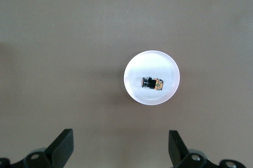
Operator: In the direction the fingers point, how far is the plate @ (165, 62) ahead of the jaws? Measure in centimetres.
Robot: about 38.6cm
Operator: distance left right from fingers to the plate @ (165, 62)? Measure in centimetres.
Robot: right: 12.2cm
